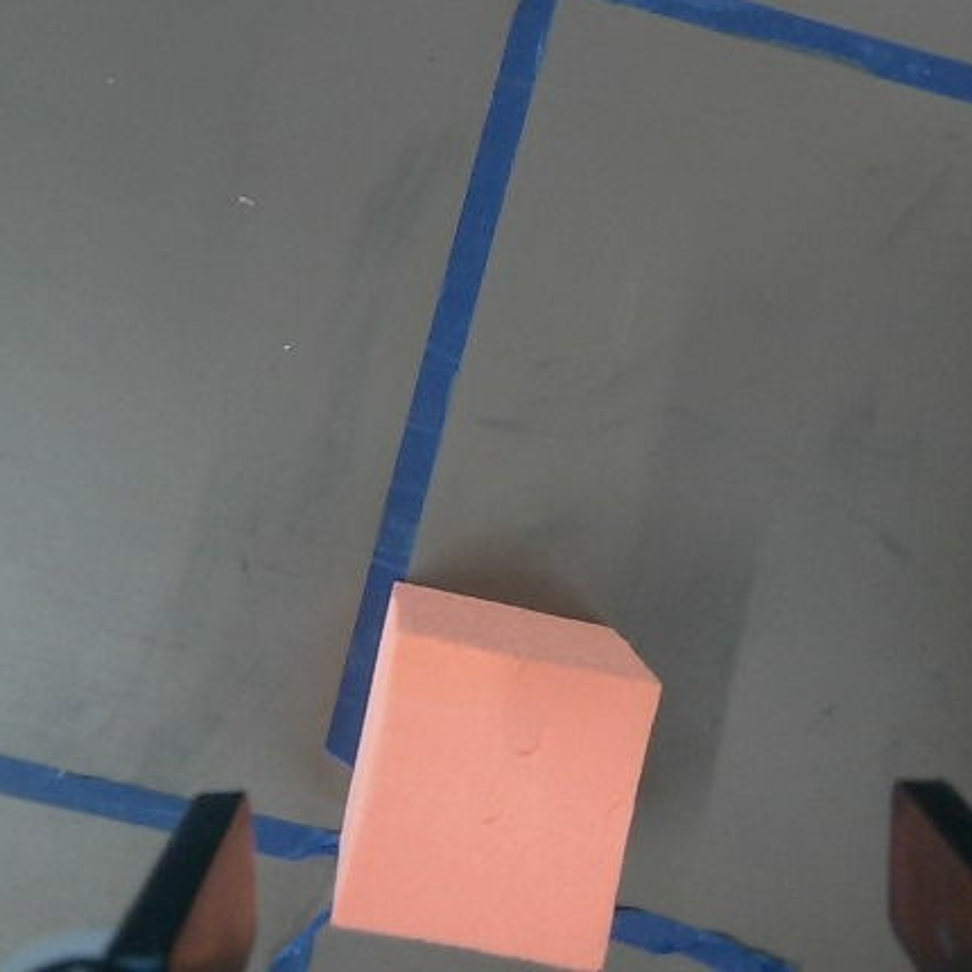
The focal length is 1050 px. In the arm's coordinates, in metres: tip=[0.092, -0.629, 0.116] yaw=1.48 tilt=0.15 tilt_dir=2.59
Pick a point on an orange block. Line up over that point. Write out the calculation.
Orange block: pixel (509, 713)
Where the gripper would land: (528, 718)
Gap right in the picture: about -0.004 m
Gap up in the picture: about 0.001 m
Picture right, in the arm's axes = (cos(yaw), sin(yaw)) = (cos(1.48), sin(1.48)) = (0.091, 0.996)
Picture up, in the arm's axes = (-sin(yaw), cos(yaw)) = (-0.996, 0.091)
Move = gap right * picture right + gap up * picture up = -0.004 * (0.091, 0.996) + 0.001 * (-0.996, 0.091) = (-0.001, -0.004) m
New position = tip + move = (0.092, -0.629) + (-0.001, -0.004) = (0.091, -0.633) m
Distance to move = sqrt((-0.001)^2 + (-0.004)^2) = 0.004 m
Lined up to begin with (within 0.02 m)? 0.004 < 0.02, so yes
